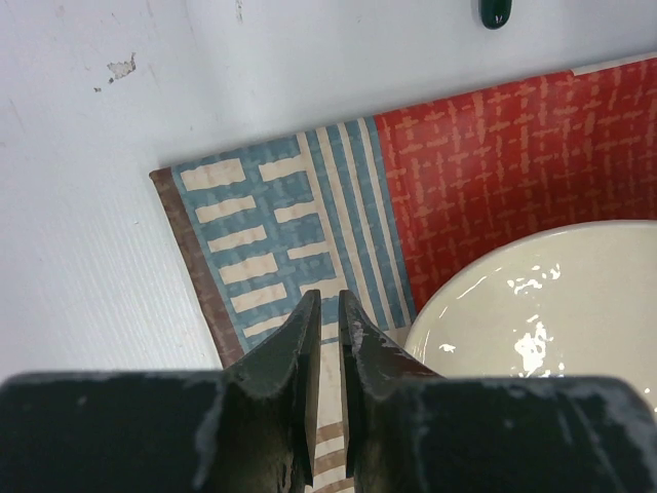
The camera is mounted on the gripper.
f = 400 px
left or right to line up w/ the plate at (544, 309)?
Right
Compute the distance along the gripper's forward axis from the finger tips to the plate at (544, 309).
39 millimetres
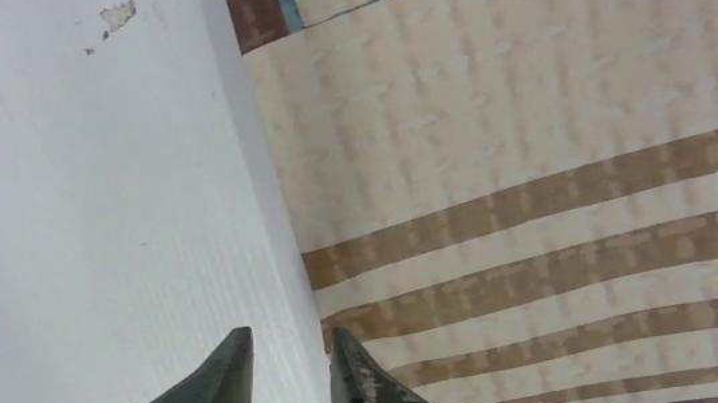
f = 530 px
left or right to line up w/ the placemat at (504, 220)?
Right
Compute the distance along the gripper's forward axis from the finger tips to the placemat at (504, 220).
34 millimetres
